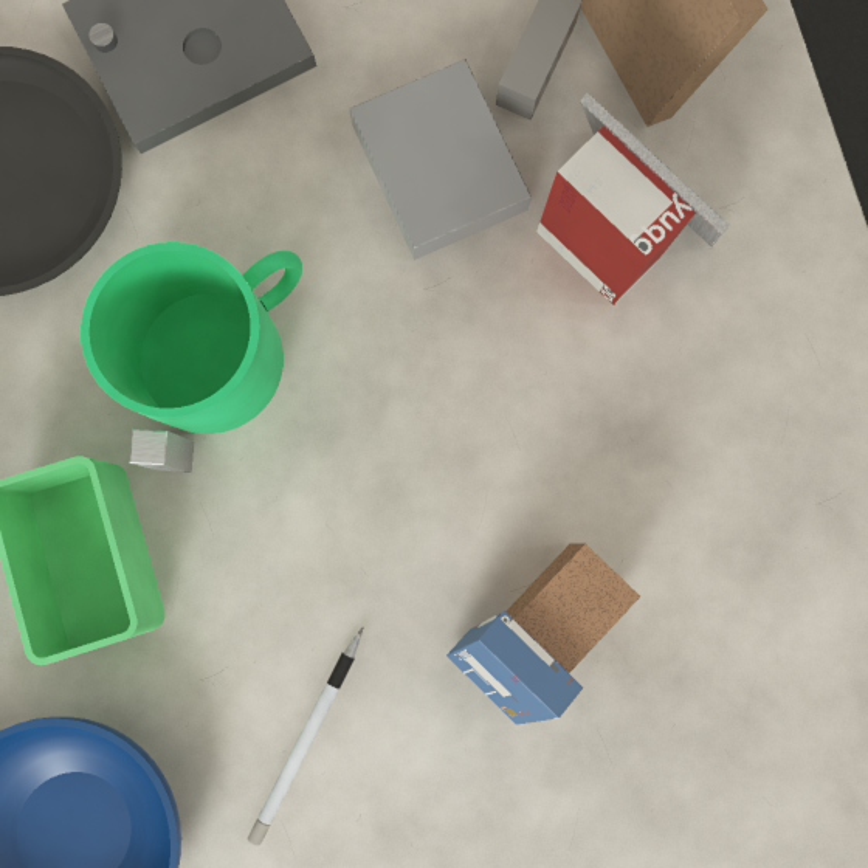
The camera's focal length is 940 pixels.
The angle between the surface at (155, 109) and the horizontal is 0 deg.
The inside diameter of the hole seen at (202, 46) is 2.4 cm.
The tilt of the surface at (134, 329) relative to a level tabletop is 89 deg.
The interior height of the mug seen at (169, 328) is 8.4 cm.
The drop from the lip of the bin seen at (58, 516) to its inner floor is 5.0 cm.
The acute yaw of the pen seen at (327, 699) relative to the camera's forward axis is 26 deg.
